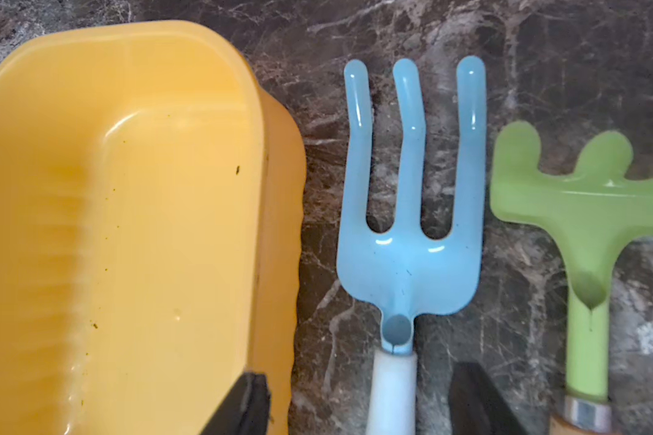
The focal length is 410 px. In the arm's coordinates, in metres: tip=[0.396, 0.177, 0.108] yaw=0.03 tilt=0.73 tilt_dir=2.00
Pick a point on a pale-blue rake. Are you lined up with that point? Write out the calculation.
Pale-blue rake: pixel (407, 253)
Spot straight below the gripper: (413, 333)
Offset right in the picture: about -0.003 m
Offset up in the picture: about 0.030 m
Picture right, in the arm's axes = (cos(yaw), sin(yaw)) = (cos(0.03), sin(0.03)) = (1.000, 0.030)
Picture up, in the arm's axes = (-sin(yaw), cos(yaw)) = (-0.030, 1.000)
Move = offset right * picture right + offset up * picture up = -0.003 * (1.000, 0.030) + 0.030 * (-0.030, 1.000) = (-0.004, 0.030) m
Target = tip + move = (0.396, 0.177) + (-0.004, 0.030) = (0.392, 0.207) m
Distance to move = sqrt((-0.004)^2 + 0.030^2) = 0.030 m
Lined up (within 0.02 m)? 0.030 >= 0.02, so no
